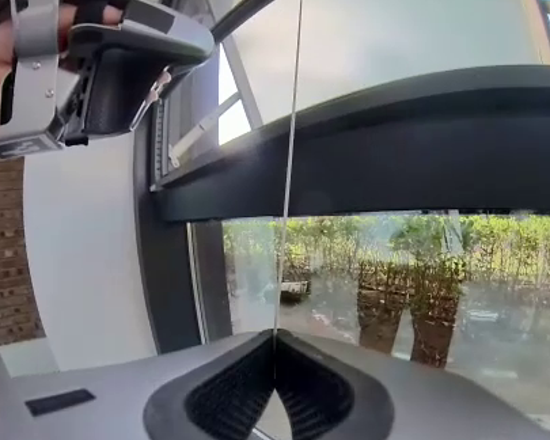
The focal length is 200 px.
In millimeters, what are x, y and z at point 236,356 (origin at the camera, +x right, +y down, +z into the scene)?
(-16, 56, 74)

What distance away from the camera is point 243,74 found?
22.92 inches

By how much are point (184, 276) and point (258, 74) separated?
63.0 centimetres

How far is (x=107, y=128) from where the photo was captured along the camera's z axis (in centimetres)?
13.1

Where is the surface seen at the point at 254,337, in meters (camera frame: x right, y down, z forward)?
(-0.011, 0.060, 0.095)

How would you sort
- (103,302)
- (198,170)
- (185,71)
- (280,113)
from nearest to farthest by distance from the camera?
(185,71), (198,170), (103,302), (280,113)

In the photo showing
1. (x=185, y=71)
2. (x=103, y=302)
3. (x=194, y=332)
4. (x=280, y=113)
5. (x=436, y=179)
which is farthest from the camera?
(x=280, y=113)

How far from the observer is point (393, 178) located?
141 millimetres

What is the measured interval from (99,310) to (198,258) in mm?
271

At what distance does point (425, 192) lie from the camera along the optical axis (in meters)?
0.127

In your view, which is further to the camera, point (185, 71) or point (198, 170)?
point (198, 170)

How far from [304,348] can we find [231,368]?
0.111ft

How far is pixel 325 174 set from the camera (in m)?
0.177

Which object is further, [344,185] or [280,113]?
[280,113]

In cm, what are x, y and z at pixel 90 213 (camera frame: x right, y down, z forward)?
(-40.1, -1.7, 35.9)

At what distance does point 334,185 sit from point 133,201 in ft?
1.536

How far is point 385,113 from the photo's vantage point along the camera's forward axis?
0.429ft

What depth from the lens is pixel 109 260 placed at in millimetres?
387

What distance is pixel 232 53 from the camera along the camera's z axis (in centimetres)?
55.0

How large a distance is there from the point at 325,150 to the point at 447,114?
9.9cm

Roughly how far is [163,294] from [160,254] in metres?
0.098

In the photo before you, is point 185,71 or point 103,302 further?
point 103,302

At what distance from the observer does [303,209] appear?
19.9cm
